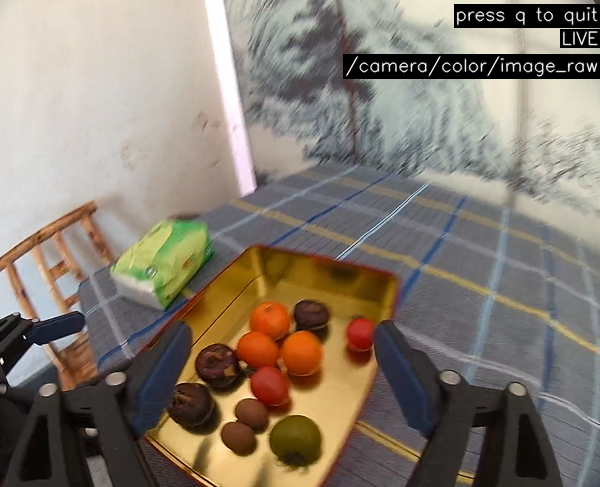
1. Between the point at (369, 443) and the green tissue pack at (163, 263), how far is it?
Somewhere around 29.8 centimetres.
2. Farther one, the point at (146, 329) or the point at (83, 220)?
I think the point at (83, 220).
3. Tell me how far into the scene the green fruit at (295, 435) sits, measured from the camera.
14.2 centimetres.
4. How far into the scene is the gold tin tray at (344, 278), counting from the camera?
28.3 centimetres or so.
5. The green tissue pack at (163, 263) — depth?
It's roughly 30.1 centimetres from the lens.
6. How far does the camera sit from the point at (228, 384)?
That's 20.7 centimetres.
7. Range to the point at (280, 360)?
Somewhere near 22.9 centimetres.
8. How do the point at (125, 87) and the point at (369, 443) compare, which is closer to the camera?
It looks like the point at (369, 443) is nearer.
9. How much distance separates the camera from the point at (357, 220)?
The point at (357, 220) sits about 45.1 centimetres away.
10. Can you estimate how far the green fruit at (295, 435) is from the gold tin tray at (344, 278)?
Just about 17.4 centimetres.
